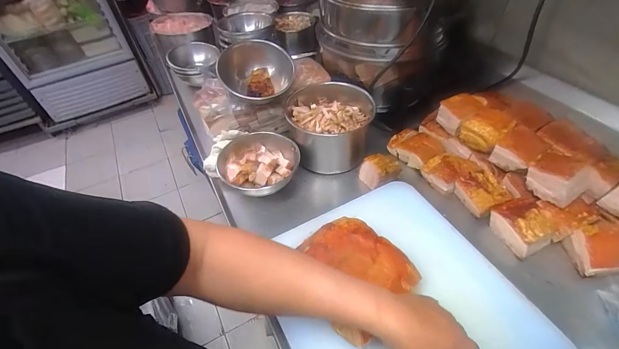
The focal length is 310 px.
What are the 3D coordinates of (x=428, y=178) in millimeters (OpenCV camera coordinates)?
(252, 9, 659)

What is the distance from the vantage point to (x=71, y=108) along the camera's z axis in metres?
2.23

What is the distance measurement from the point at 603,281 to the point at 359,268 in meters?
0.43

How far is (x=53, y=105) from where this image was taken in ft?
7.11

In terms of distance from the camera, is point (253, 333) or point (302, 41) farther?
point (253, 333)

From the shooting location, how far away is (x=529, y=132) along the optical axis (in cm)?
62.2

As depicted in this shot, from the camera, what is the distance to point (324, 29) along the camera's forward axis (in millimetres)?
745

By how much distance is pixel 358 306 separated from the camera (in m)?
0.34

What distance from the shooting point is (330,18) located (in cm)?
76.4

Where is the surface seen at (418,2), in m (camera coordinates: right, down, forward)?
(0.215, -0.339, 0.616)

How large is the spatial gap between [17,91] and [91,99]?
390 millimetres

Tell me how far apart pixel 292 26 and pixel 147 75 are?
1.72m

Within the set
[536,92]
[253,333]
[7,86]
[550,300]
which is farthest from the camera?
[7,86]

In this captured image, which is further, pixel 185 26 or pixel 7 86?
pixel 7 86

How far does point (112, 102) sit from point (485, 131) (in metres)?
2.55

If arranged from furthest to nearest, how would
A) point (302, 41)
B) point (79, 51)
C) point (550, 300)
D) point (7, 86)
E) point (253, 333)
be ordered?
point (79, 51) > point (7, 86) > point (253, 333) > point (302, 41) > point (550, 300)

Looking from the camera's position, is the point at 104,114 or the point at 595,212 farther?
the point at 104,114

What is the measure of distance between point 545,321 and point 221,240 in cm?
46.4

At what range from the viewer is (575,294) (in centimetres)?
52.9

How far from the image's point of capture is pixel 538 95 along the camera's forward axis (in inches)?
26.38

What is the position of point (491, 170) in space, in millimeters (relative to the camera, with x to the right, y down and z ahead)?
(369, -7, 632)

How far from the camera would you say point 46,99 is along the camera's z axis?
2.10 metres

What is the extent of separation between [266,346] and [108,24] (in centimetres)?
230.1
